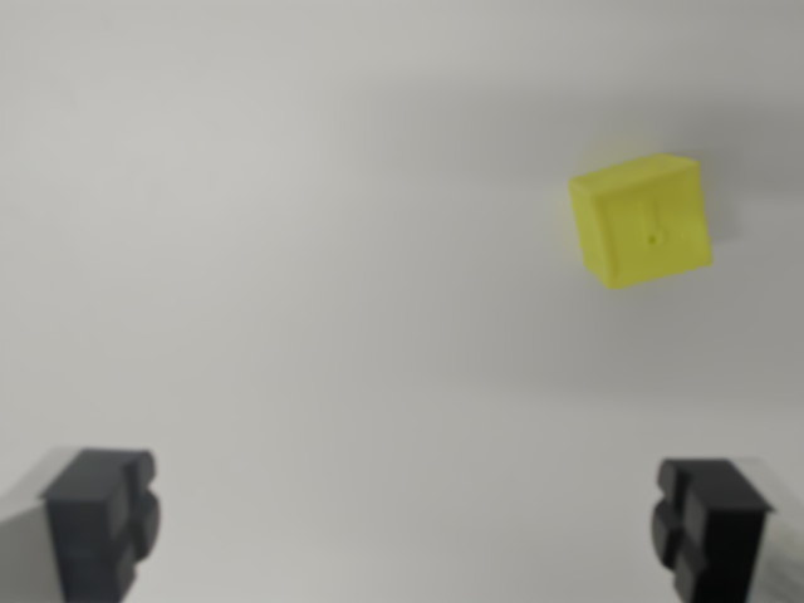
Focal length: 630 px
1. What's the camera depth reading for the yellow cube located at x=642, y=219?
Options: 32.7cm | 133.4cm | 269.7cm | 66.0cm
32.7cm
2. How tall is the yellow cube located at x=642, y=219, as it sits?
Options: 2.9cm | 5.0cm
5.0cm
